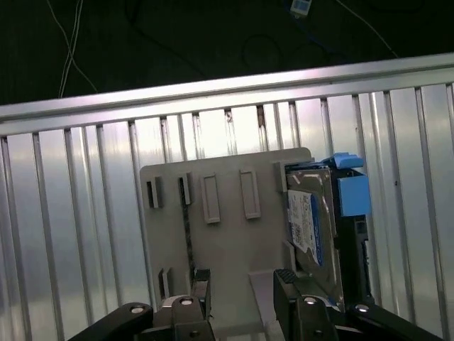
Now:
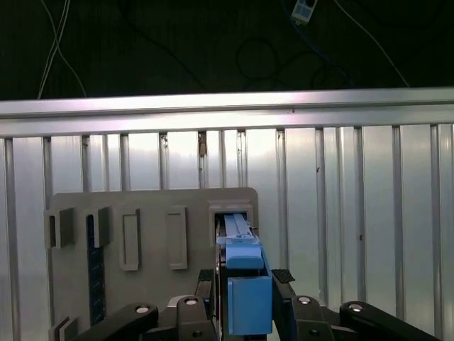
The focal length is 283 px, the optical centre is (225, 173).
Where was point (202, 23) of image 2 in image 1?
[207, 24]
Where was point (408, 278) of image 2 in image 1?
[439, 212]
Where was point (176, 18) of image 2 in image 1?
[182, 22]
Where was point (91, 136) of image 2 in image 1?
[168, 117]
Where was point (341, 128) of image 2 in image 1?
[373, 94]
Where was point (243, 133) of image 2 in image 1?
[293, 105]
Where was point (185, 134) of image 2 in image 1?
[246, 109]
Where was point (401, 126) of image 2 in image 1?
[422, 88]
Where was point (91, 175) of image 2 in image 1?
[170, 149]
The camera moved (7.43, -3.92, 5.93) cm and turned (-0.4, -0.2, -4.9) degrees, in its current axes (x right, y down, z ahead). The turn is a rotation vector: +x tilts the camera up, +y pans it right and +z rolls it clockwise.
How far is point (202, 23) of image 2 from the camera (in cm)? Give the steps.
Match in image 1: (207, 24)
Lens distortion: small
Corrected for the turn = (207, 24) rotated by (0.4, 0.2, 4.9) degrees = (221, 21)
Shift in x = 221 - 202 = 19 px
Pixels from centre = 221 - 225 = -4 px
Depth = (focal length × move right - pixels from centre × move ahead) / shift = (283 × 7.43 - (-4) × 5.93) / 19 = (2102.69 - (-23.72)) / 19 = 2126.41 / 19 = 111.9 cm
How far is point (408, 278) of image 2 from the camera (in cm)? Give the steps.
Match in image 1: (439, 212)
Lens distortion: small
Corrected for the turn = (439, 212) rotated by (0.4, 0.2, 4.9) degrees = (436, 228)
Shift in y = 228 - 278 = -50 px
Pixels from centre = 228 - 173 = 55 px
Depth = (focal length × move down - pixels from centre × move ahead) / shift = (283 × (-3.92) - 55 × 5.93) / (-50) = (-1109.36 - 326.15) / (-50) = -1435.51 / (-50) = 28.7 cm
